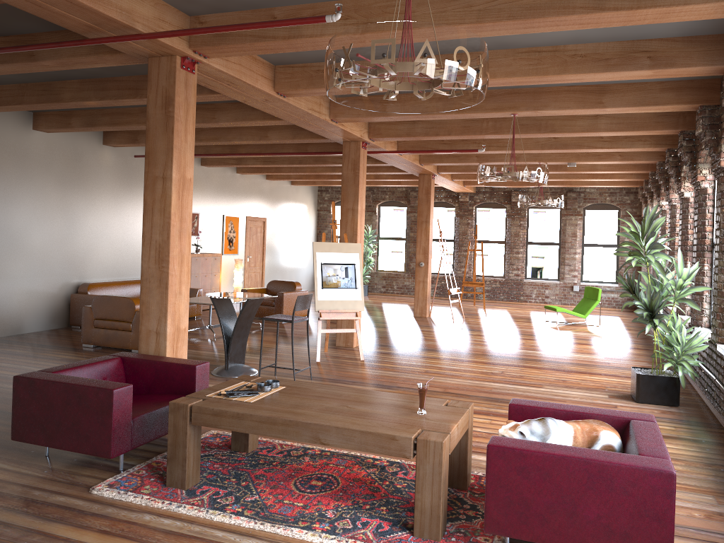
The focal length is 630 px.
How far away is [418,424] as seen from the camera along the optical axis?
361 cm

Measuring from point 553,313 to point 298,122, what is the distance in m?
9.63

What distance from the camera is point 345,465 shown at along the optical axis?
14.4 ft

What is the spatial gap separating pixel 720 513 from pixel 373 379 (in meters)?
3.99

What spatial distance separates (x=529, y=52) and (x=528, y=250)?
12523mm

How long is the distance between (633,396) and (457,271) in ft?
37.4

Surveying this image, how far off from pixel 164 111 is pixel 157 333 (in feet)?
6.07

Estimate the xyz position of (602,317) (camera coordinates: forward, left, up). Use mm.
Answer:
(14829, -5700, -1765)

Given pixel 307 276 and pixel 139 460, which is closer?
pixel 139 460

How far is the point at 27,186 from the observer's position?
955cm

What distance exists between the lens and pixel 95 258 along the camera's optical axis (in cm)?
1091

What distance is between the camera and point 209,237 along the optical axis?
1415cm

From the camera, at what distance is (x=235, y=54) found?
5240 mm

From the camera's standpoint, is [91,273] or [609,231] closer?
[91,273]

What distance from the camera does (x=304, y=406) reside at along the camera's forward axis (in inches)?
154

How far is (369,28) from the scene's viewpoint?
9.00ft

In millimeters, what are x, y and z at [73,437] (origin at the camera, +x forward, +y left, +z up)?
(4088, 1881, -1271)

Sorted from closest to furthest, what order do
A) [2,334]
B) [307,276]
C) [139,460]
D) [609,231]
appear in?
[139,460] → [2,334] → [609,231] → [307,276]

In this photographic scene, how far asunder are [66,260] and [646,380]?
345 inches

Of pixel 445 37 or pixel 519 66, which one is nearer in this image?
pixel 445 37

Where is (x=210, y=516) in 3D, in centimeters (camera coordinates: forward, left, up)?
(353, 86, -154)

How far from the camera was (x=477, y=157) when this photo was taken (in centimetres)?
1164

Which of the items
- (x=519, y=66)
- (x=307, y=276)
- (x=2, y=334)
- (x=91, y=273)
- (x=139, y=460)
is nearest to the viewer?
(x=139, y=460)
